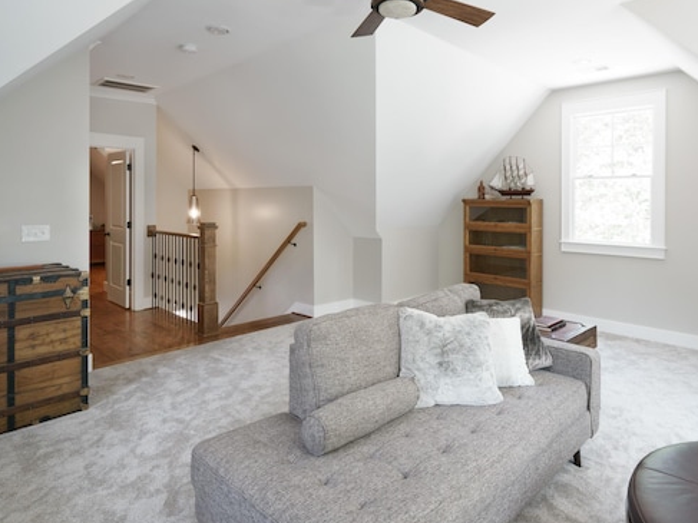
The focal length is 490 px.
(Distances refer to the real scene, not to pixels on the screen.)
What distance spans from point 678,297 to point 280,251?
4.35m

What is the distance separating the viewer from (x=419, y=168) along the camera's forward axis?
511 cm

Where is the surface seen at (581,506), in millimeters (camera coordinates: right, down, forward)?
(1038, 1094, 2092)

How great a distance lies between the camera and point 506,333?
8.09 ft

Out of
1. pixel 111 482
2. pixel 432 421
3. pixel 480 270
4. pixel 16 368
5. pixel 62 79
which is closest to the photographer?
pixel 432 421

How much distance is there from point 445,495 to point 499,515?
1.11 feet

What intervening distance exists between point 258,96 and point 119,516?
3898mm

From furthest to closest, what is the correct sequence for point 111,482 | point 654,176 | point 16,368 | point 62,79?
point 654,176 > point 62,79 > point 16,368 > point 111,482

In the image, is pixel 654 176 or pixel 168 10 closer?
pixel 168 10

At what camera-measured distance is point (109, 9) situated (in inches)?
85.5

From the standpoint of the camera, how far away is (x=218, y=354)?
172 inches

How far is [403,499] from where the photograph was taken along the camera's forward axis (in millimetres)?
1486

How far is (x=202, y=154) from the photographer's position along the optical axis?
6.80m

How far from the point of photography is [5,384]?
2965 millimetres

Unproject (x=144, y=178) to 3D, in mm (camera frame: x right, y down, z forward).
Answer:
(-2437, -994, 6006)

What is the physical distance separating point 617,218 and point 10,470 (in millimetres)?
5263

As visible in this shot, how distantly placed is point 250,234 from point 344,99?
10.1ft

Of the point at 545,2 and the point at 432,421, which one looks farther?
the point at 545,2

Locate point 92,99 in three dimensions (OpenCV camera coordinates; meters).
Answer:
(-2.82, -1.79, 5.59)

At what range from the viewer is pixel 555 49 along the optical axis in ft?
12.8

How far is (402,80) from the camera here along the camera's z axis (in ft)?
13.2

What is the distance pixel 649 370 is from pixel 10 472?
434 centimetres

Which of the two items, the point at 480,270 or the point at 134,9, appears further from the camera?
the point at 480,270
